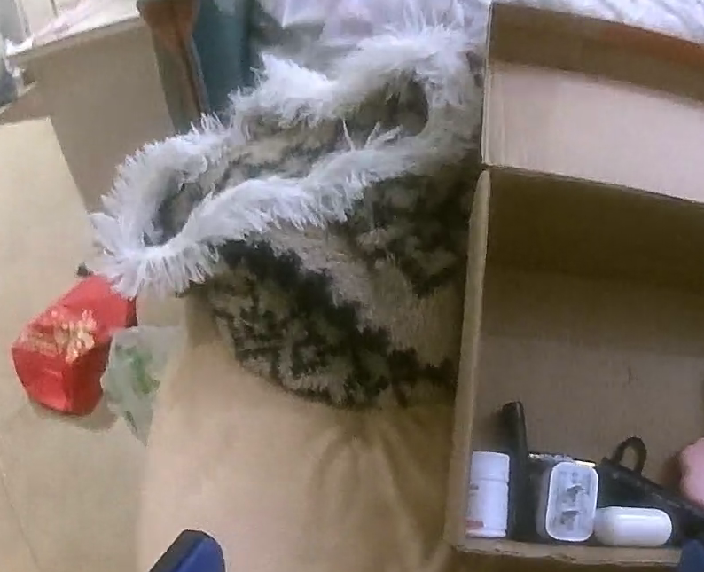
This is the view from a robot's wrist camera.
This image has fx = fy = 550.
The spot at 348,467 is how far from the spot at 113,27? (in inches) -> Close to 27.9 in.
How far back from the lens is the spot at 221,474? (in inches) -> Its depth is about 12.4 in.
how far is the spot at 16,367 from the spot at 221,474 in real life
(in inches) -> That's roughly 32.6 in.
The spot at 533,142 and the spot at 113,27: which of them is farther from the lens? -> The more distant is the spot at 113,27.
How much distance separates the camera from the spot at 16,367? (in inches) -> I'd say 35.9 in.
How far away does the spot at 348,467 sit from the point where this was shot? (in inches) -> I'd say 12.2 in.
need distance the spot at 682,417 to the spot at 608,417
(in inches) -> That's roughly 2.1 in.
